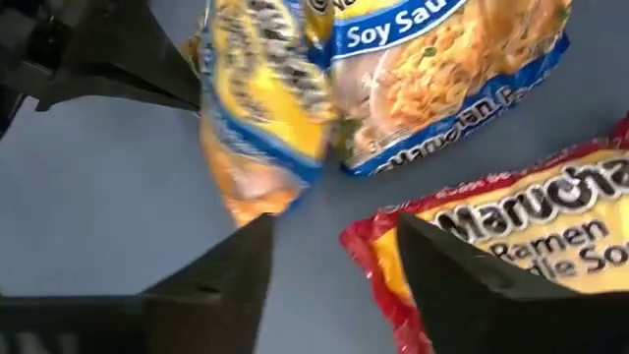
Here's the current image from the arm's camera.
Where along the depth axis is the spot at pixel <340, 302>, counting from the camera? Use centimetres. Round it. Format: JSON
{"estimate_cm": 18}
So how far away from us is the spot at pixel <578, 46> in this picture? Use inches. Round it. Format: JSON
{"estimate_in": 6}
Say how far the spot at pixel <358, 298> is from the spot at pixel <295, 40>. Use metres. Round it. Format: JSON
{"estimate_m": 0.14}
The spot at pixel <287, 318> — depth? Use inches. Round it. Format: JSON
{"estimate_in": 8}
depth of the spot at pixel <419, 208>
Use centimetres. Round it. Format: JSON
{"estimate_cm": 13}
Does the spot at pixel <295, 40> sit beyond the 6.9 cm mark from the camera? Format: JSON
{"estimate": true}
